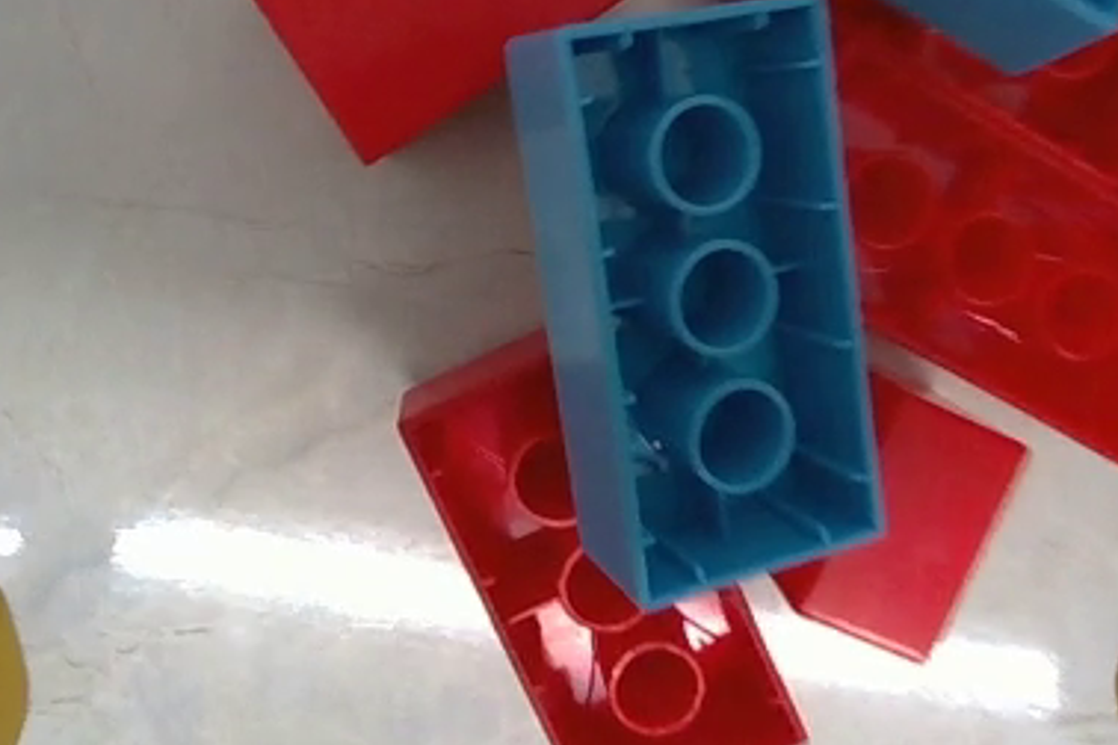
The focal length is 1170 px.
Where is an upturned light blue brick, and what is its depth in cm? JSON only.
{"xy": [696, 305], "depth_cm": 13.4}
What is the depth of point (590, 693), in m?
0.15
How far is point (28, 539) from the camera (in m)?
0.17
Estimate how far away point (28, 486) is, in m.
0.17
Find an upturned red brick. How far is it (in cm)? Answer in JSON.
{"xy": [622, 660], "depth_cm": 15.4}
